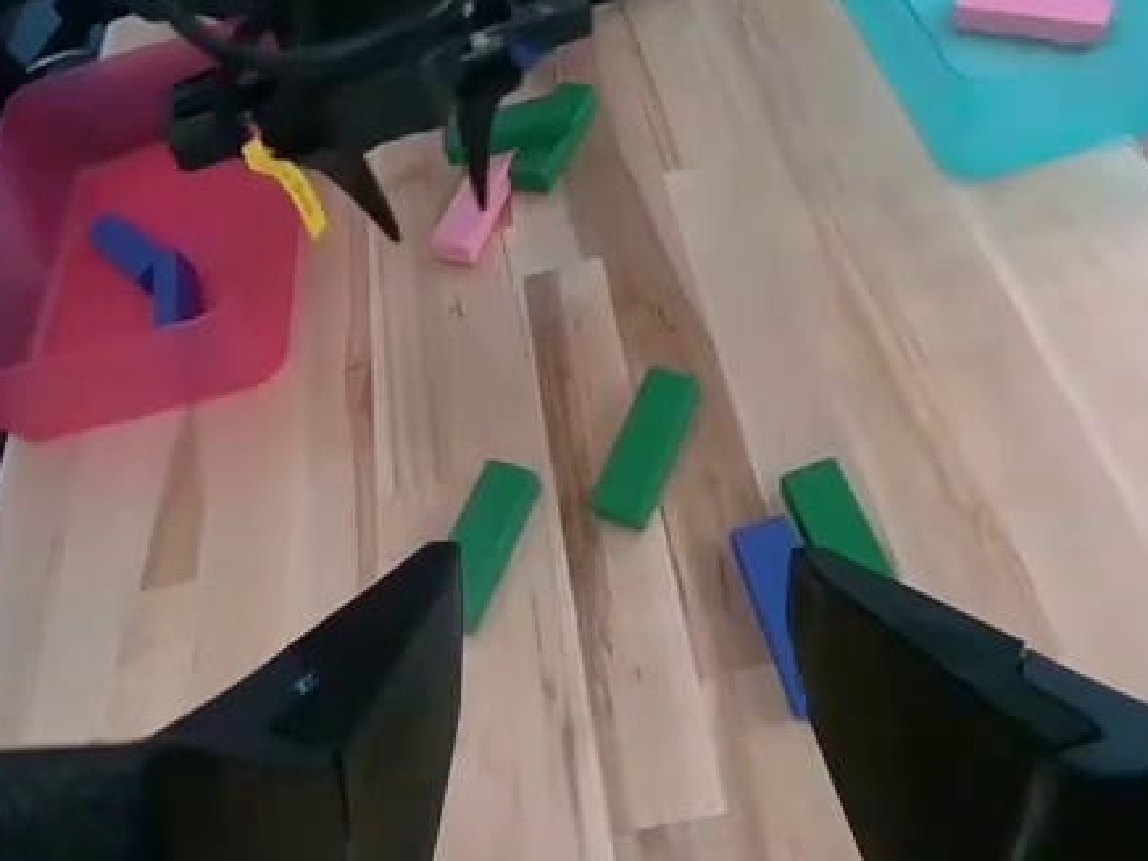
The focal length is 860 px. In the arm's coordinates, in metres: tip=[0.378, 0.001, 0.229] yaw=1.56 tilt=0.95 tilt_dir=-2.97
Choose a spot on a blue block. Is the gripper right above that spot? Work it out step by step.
Blue block: pixel (764, 596)
Going straight down, the gripper lands at: (763, 837)
Error right in the picture: about 0.011 m
Error up in the picture: about 0.083 m
Picture right, in the arm's axes = (cos(yaw), sin(yaw)) = (cos(1.56), sin(1.56)) = (0.011, 1.000)
Picture up, in the arm's axes = (-sin(yaw), cos(yaw)) = (-1.000, 0.011)
Move = error right * picture right + error up * picture up = 0.011 * (0.011, 1.000) + 0.083 * (-1.000, 0.011) = (-0.083, 0.012) m
New position = tip + move = (0.378, 0.001) + (-0.083, 0.012) = (0.295, 0.013) m
Distance to move = sqrt((-0.083)^2 + 0.012^2) = 0.084 m
Lined up (within 0.02 m)? 0.084 >= 0.02, so no
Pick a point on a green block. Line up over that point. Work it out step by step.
Green block: pixel (643, 443)
Going straight down, the gripper lands at: (763, 837)
Error right in the picture: about -0.033 m
Error up in the picture: about 0.159 m
Picture right, in the arm's axes = (cos(yaw), sin(yaw)) = (cos(1.56), sin(1.56)) = (0.011, 1.000)
Picture up, in the arm's axes = (-sin(yaw), cos(yaw)) = (-1.000, 0.011)
Move = error right * picture right + error up * picture up = -0.033 * (0.011, 1.000) + 0.159 * (-1.000, 0.011) = (-0.159, -0.031) m
New position = tip + move = (0.378, 0.001) + (-0.159, -0.031) = (0.219, -0.030) m
Distance to move = sqrt((-0.159)^2 + (-0.031)^2) = 0.162 m
Lined up before the move (within 0.02 m)? 0.162 >= 0.02, so no
